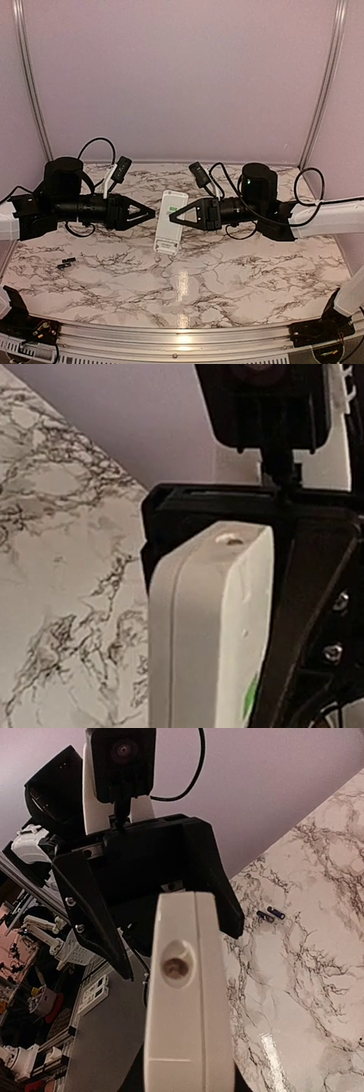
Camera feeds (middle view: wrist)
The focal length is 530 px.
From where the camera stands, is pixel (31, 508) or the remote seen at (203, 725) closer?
the remote seen at (203, 725)
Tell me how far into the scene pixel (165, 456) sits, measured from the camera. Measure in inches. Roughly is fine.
30 in
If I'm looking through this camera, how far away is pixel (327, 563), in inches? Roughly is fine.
6 in
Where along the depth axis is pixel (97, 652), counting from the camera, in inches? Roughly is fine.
18 in
